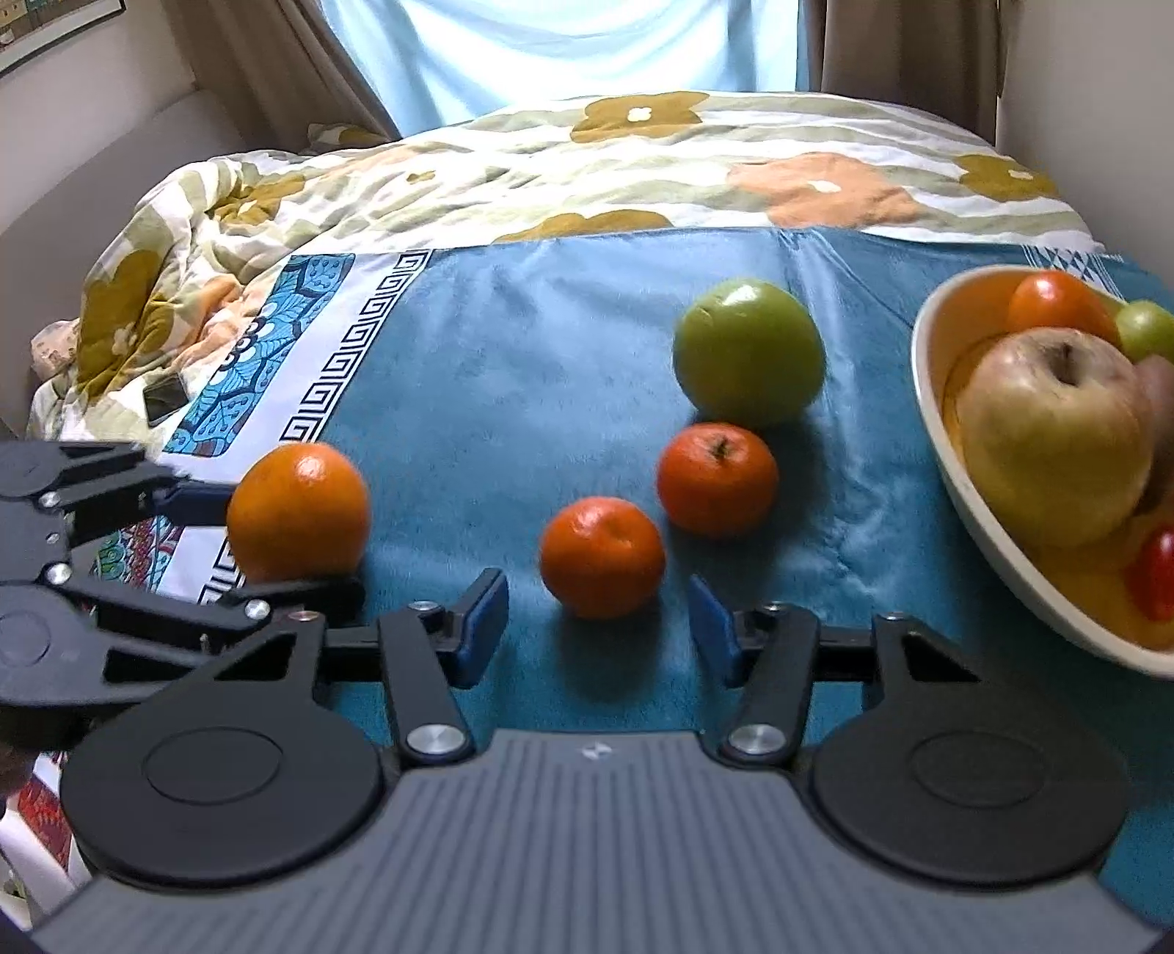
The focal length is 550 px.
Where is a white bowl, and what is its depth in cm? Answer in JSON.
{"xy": [932, 412], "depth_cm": 15.4}
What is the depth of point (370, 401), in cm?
25.8
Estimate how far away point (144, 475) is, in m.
0.156
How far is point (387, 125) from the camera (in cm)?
138.2
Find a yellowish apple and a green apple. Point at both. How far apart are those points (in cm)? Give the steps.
Yellowish apple: at (1057, 434), depth ≈ 11.2 cm
Green apple: at (749, 353), depth ≈ 17.9 cm
Offset in the image plane ≈ 8.1 cm
Depth offset = 17.9 − 11.2 = 6.7 cm
Total distance = √(offset in the image plane² + depth offset²) = √(8.1² + 6.7²) = 10.5 cm
